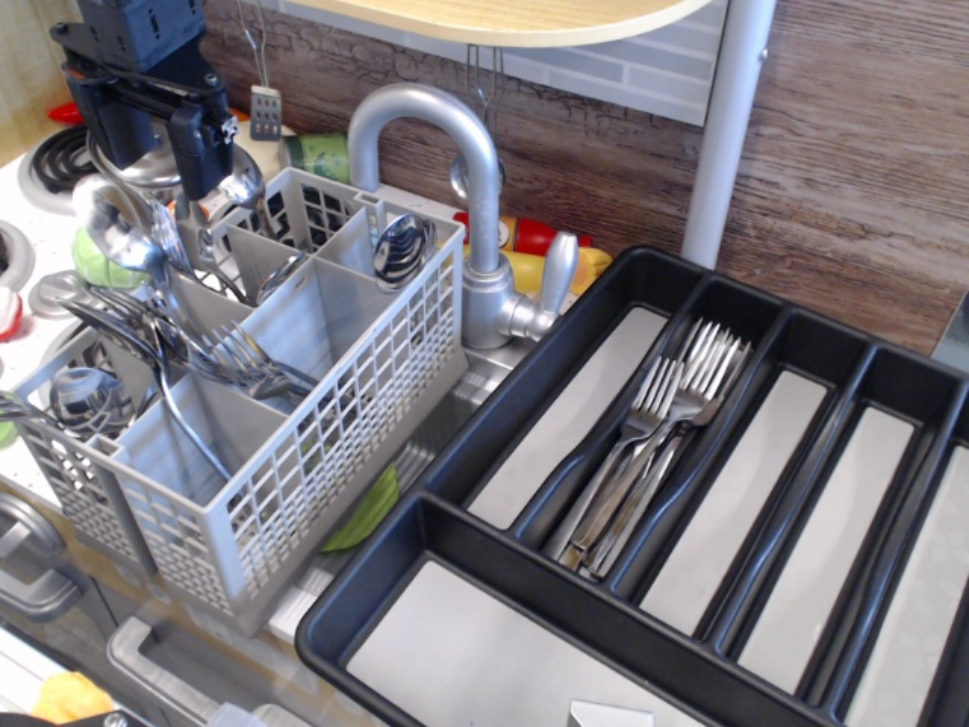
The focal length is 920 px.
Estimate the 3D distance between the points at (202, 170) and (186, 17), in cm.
6.8
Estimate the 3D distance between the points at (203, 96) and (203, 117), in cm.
0.9
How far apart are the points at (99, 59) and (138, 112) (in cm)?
5.2
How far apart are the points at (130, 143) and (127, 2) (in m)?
0.10
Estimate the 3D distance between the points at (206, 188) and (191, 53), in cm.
6.2
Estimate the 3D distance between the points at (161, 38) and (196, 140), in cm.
4.6
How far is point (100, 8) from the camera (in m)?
0.39
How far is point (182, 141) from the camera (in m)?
0.42
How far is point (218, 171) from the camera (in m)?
0.46
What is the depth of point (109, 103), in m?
0.45
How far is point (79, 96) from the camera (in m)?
0.44
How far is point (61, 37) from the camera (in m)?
0.43
